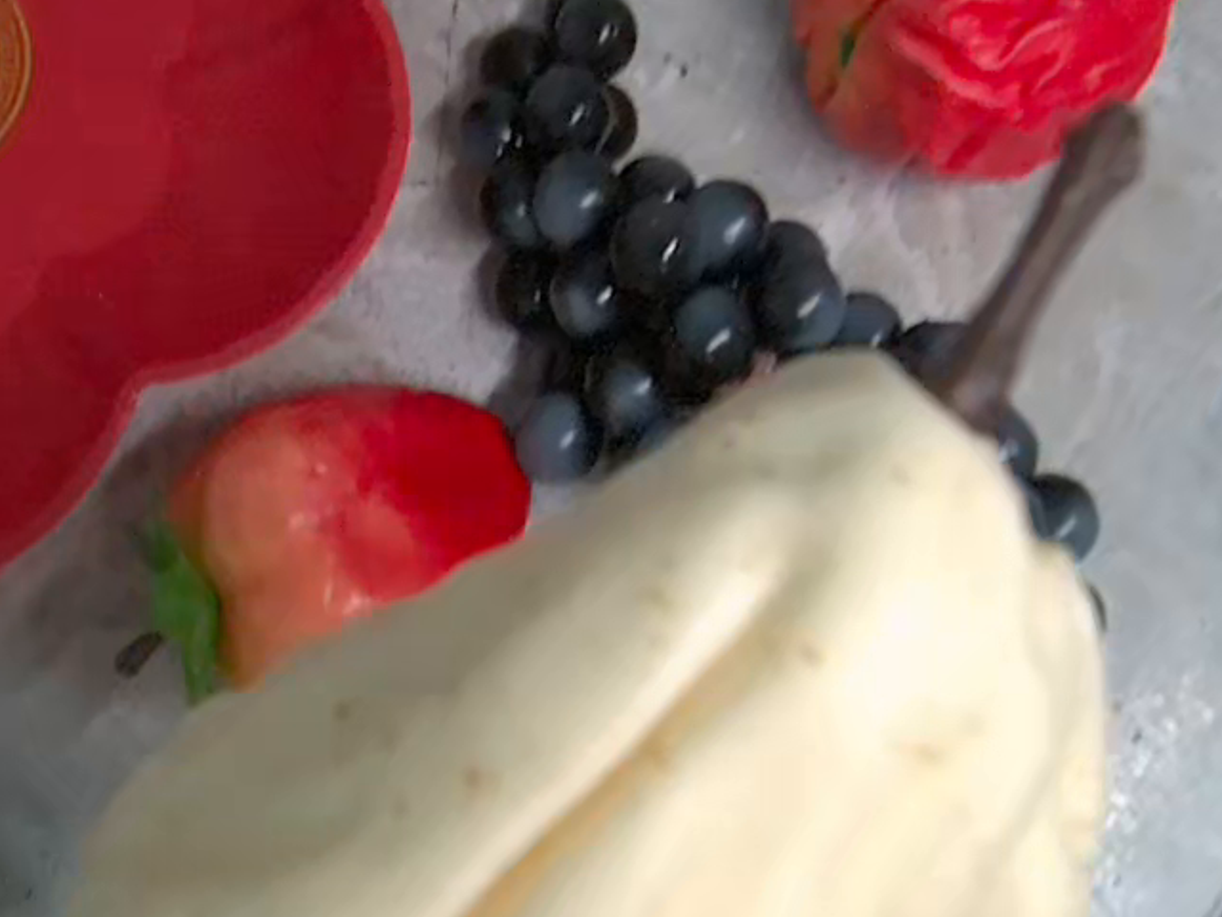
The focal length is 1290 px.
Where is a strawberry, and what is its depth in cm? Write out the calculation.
Location: (350, 488)
Edges: (155, 601), (493, 415)
Apparent size = √((493 - 155)² + (601 - 415)²) = 386 px
Physical size ≈ 7.5 cm
Depth = focal length · physical size / apparent size = 1290 · 7.5 / 386 = 25.1 cm
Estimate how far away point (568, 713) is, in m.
0.063
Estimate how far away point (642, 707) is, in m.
0.063
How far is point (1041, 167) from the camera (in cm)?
30.1
